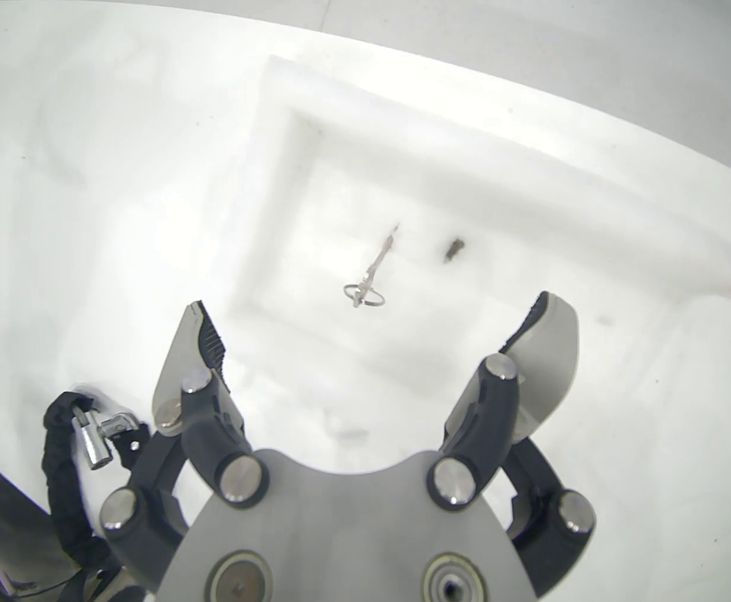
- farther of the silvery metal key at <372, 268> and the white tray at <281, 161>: The silvery metal key
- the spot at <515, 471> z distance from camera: 3 inches
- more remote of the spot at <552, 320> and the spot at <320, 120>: The spot at <320, 120>
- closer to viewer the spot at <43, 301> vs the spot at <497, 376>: The spot at <497, 376>
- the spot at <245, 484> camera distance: 2 inches
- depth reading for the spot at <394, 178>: 6 inches
